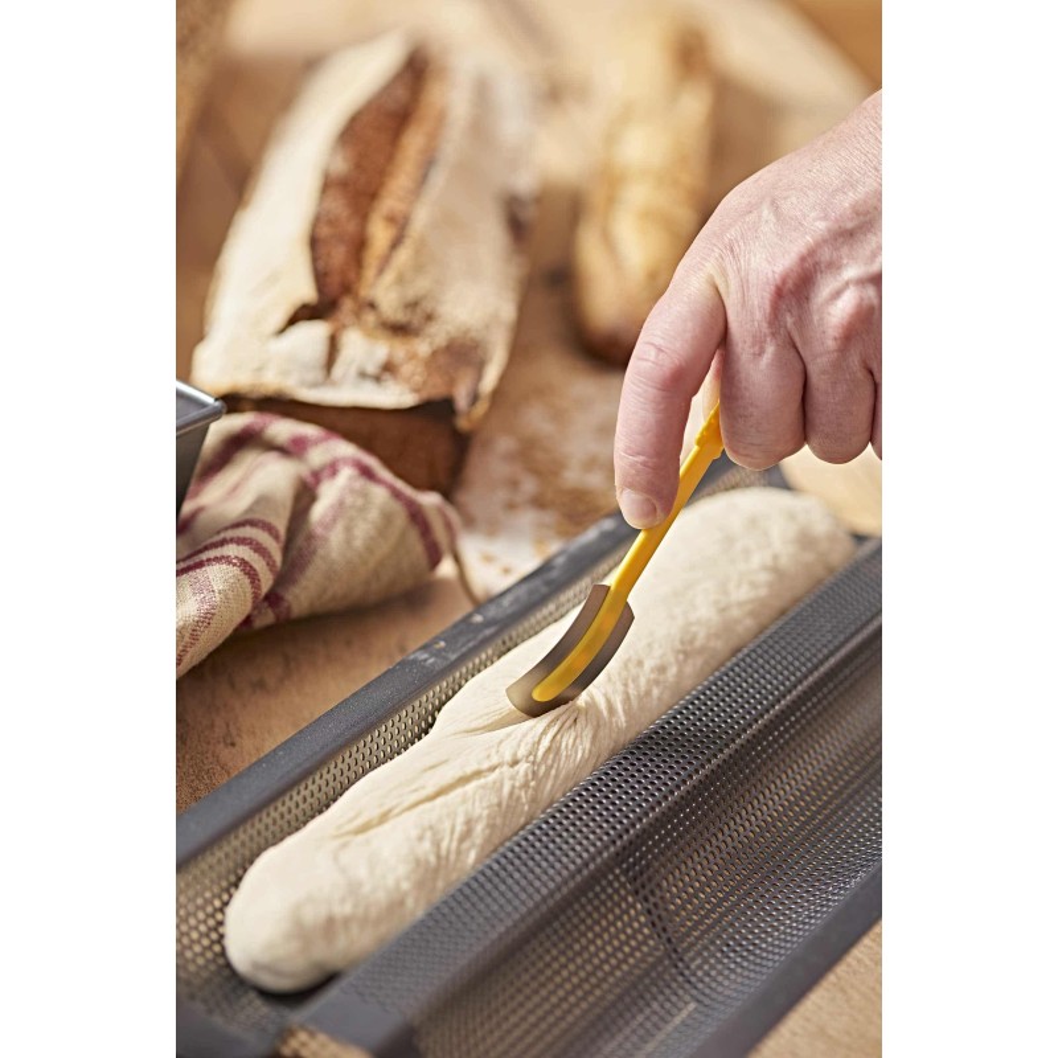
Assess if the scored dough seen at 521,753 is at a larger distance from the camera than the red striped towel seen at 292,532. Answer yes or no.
No
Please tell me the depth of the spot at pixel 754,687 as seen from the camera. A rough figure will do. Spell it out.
Seventy-three centimetres
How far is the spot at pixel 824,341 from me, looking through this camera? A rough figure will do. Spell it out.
Seventy centimetres
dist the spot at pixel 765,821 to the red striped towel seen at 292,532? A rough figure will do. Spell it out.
Twenty-five centimetres
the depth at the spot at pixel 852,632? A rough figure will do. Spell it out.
Seventy-seven centimetres
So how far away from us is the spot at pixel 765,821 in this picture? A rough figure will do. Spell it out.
Seventy centimetres
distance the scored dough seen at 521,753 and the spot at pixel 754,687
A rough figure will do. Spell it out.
Ten centimetres
